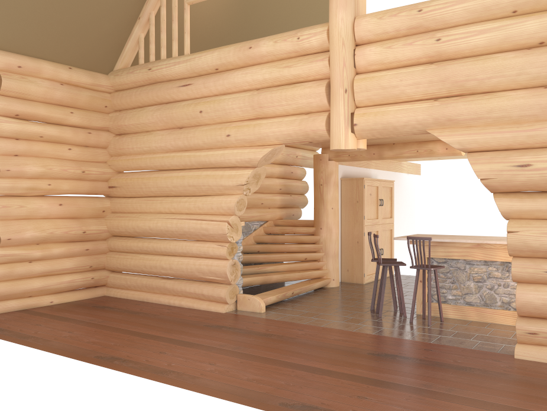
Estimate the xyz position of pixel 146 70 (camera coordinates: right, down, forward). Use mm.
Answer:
(-2381, -2519, 9853)

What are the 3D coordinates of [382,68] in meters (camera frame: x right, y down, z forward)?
(1.53, -1.91, 7.37)

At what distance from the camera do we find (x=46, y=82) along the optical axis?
9349 mm

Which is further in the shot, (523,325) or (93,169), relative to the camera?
(93,169)

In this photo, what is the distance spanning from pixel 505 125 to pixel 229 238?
4.55 metres

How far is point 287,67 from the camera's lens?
8123mm

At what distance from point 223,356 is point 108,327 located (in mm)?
2347

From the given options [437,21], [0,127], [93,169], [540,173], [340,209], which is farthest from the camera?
[340,209]

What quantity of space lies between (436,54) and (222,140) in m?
3.67

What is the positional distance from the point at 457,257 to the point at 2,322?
7.15 meters

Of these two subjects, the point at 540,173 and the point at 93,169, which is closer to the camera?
the point at 540,173

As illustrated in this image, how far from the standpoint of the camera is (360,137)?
750 cm

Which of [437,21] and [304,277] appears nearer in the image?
[437,21]

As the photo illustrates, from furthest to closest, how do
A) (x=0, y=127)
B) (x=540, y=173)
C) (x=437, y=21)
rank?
1. (x=0, y=127)
2. (x=437, y=21)
3. (x=540, y=173)

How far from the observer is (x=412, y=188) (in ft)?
53.0

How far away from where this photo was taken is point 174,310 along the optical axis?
8.95 m

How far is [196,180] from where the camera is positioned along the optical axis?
9.19 meters

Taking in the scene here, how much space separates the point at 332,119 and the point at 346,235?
5.02 m

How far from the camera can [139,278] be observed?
10.0m

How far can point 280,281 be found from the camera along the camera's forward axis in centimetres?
1026

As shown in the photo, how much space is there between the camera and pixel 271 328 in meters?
7.62

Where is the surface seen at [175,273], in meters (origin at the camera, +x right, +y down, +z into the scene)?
(-1.76, 1.23, 9.41)

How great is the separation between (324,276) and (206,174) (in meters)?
3.83
